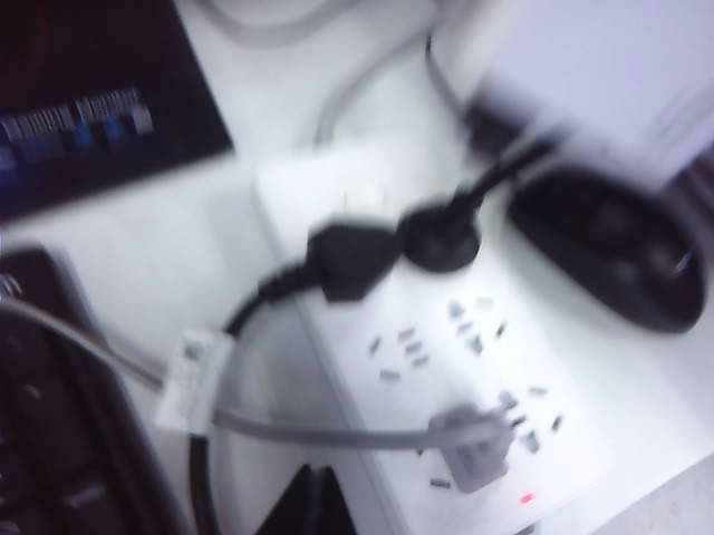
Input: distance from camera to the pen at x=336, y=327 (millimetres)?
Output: not in the image
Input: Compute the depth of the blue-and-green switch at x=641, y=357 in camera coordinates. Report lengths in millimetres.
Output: no blue-and-green switch visible
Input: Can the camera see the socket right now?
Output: yes
